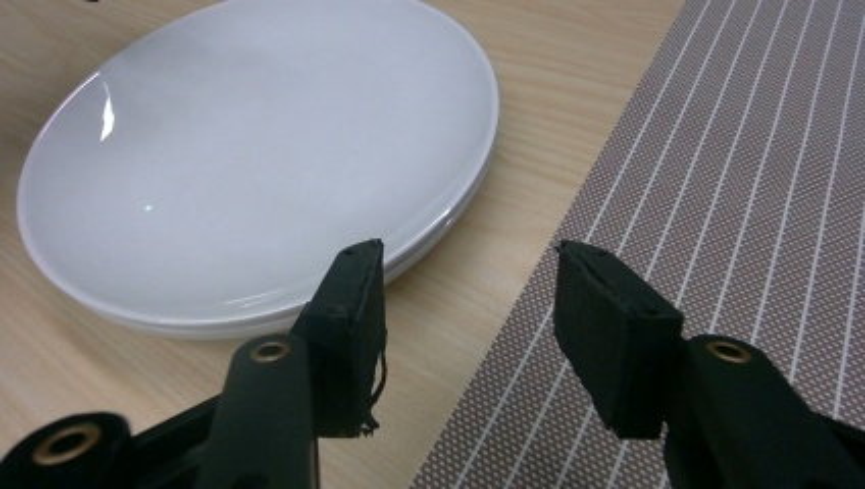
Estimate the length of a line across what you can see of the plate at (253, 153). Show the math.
Physical size ≈ 19.6 cm
Opposite edges: (32, 258), (489, 61)
Size in pixels = √((489 - 32)² + (258 - 61)²) = 498 px
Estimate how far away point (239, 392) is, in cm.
5.8
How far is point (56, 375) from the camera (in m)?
0.164
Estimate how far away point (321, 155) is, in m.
0.211
